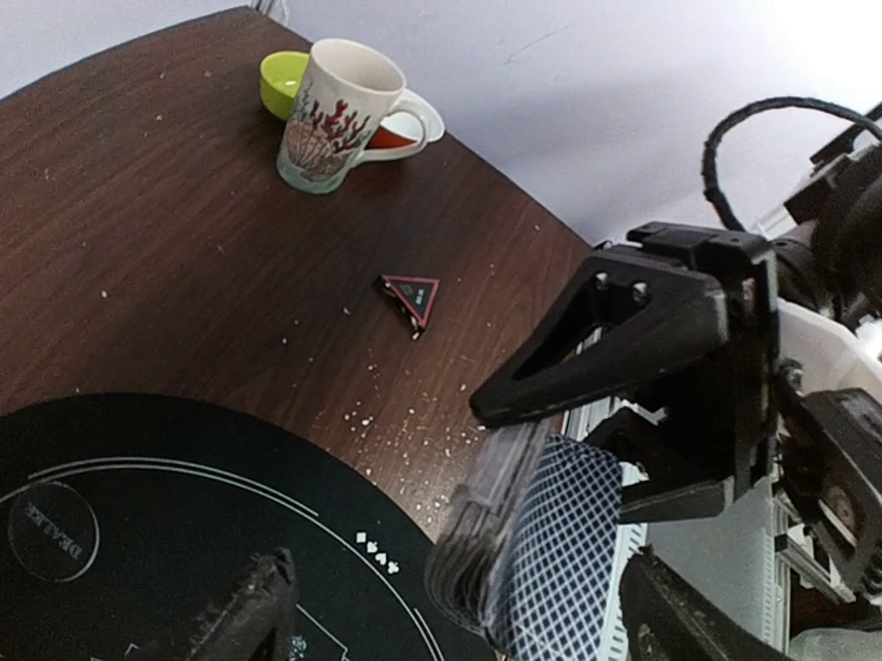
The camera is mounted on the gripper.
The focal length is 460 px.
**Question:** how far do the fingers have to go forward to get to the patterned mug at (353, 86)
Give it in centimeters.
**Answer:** 32.7

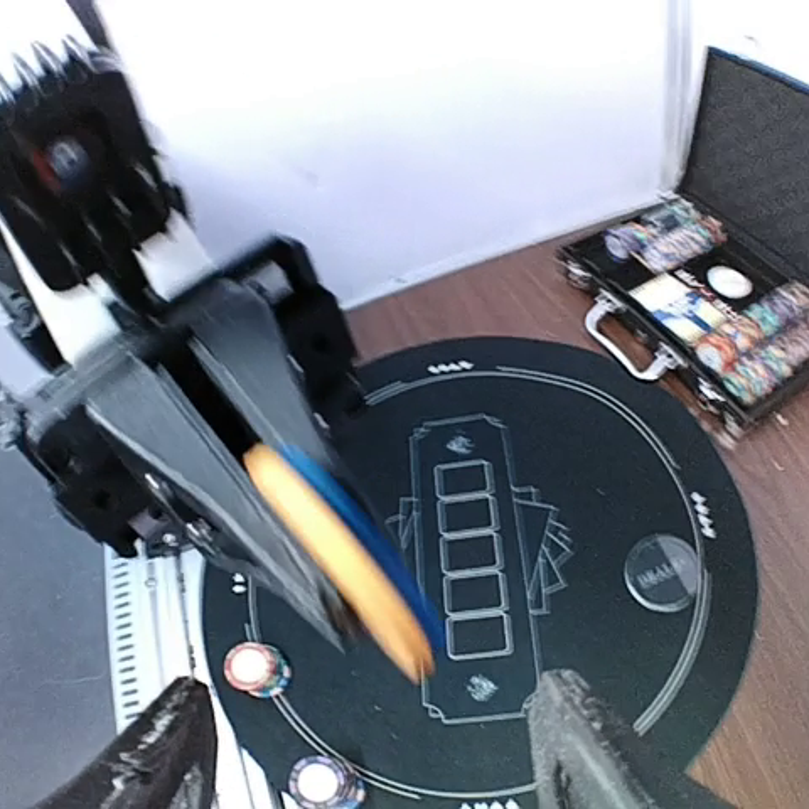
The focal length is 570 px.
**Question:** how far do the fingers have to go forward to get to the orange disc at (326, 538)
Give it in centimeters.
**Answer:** 1.8

